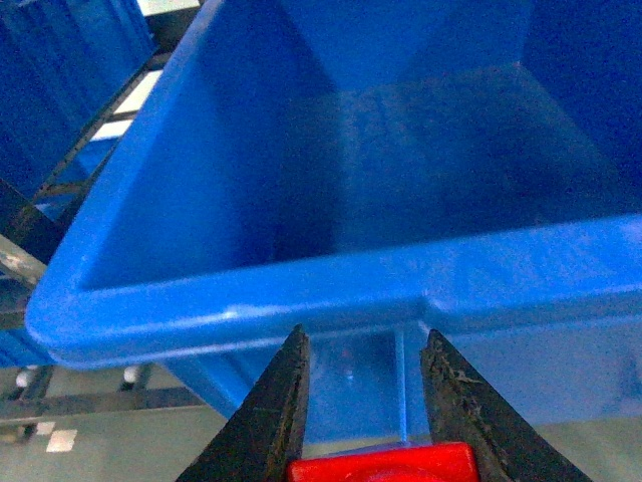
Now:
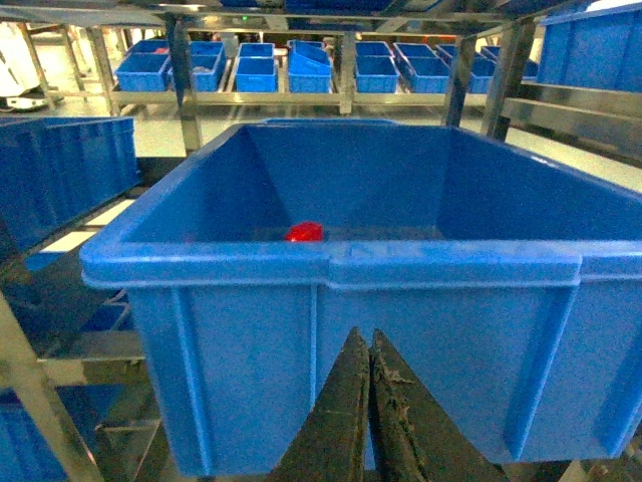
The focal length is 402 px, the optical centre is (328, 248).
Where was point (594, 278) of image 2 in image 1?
out of view
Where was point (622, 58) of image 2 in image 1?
out of view
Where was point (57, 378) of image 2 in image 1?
hidden
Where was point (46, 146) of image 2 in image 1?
[32, 31]
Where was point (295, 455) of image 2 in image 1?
on the gripper
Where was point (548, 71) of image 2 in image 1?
out of view
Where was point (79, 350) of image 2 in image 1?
hidden
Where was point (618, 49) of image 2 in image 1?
out of view
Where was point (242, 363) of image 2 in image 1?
hidden
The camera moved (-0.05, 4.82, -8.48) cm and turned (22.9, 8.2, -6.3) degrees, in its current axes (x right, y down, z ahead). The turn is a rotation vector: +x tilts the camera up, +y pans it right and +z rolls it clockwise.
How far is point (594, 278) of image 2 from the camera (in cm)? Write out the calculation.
In image 1: out of view, so can't triangulate
Depth ≈ 19.9 cm
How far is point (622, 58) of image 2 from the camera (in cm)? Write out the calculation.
In image 1: out of view, so can't triangulate
Depth ≈ 81.2 cm
